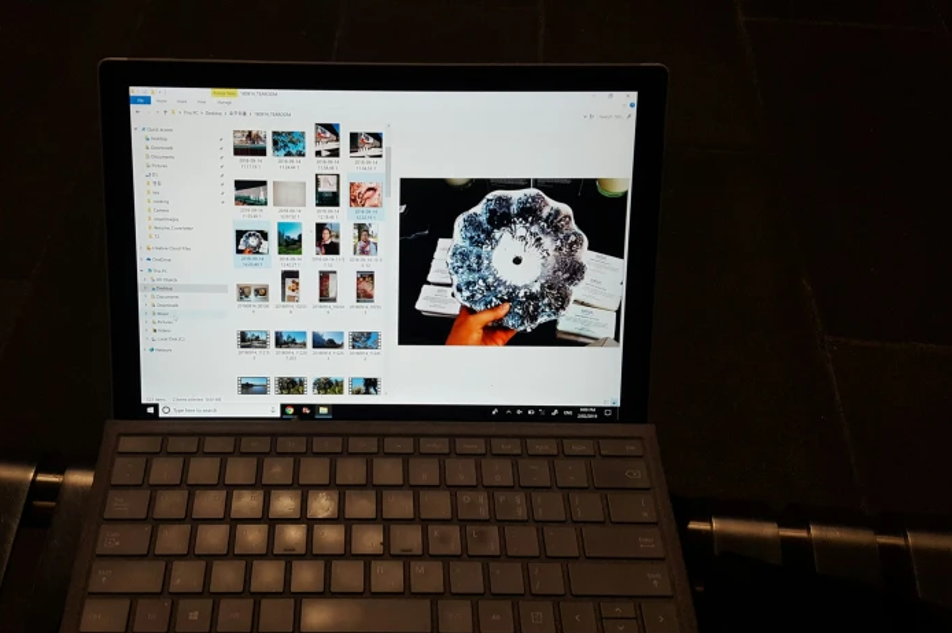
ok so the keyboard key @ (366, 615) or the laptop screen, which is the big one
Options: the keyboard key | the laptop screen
the laptop screen

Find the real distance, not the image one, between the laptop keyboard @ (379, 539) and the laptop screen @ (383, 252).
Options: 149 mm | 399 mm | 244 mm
149 mm

